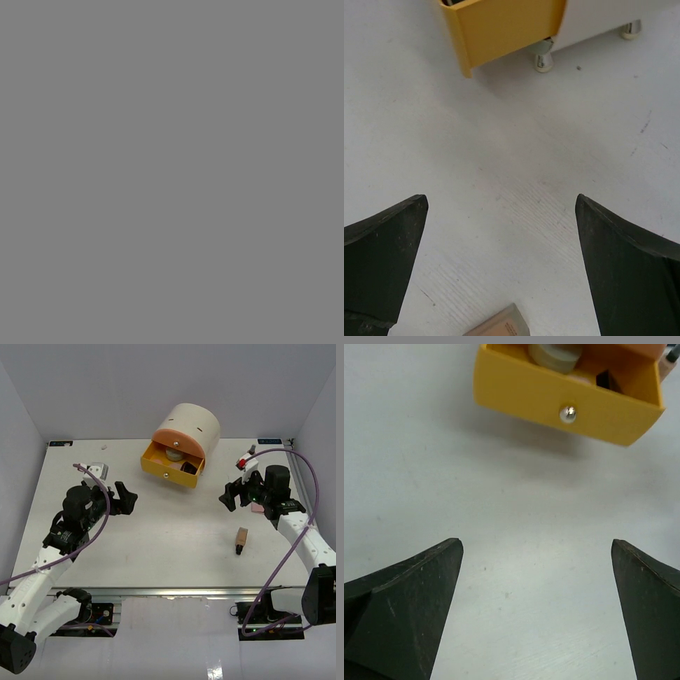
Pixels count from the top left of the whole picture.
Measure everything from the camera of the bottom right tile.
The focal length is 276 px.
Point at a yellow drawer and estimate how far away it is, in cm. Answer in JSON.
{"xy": [564, 404], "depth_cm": 32.1}
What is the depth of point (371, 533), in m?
0.339
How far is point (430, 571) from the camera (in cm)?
11.4
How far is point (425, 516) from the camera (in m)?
0.366
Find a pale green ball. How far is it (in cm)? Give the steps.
Location: (554, 354)
Edges: (532, 358), (578, 358)
Size in pixels = 578 - 532 = 46 px
Real size ≈ 6.5 cm
Distance from the camera = focal length · real size / size in pixels = 276 · 6.5 / 46 = 39.0 cm
